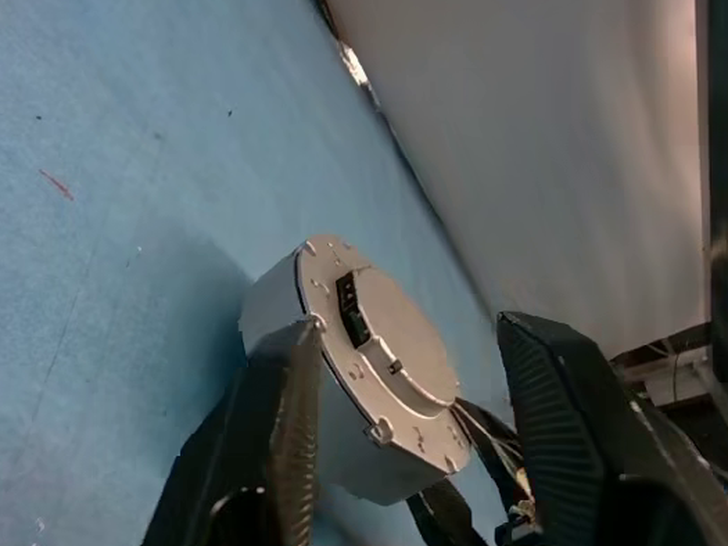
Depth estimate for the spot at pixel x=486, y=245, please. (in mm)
about 788 mm
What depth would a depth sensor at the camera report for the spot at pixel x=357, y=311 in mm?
about 182 mm
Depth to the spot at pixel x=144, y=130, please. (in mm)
about 192 mm
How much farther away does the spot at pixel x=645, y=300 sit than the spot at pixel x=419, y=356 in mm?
about 627 mm
